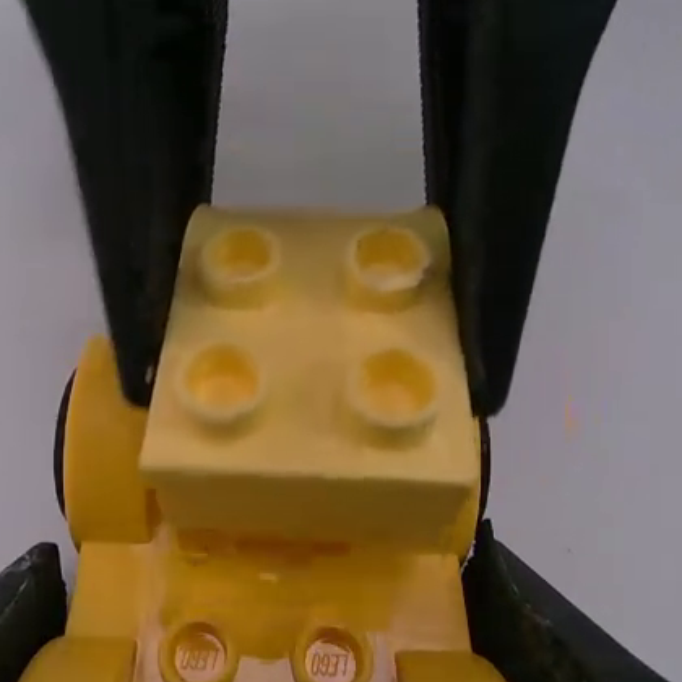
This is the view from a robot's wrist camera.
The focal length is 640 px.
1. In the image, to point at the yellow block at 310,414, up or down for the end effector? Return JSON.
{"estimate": "up"}
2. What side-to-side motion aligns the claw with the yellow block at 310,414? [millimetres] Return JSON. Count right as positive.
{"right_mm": 6}
